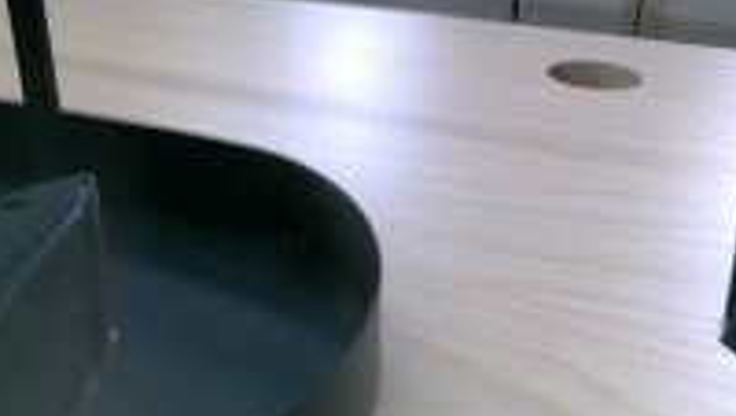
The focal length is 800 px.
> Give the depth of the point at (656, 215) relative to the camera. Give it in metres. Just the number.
0.287
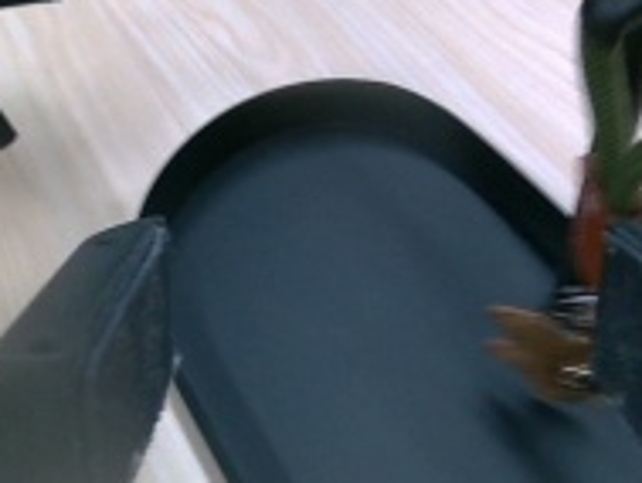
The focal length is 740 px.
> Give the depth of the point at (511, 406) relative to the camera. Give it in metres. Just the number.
0.269
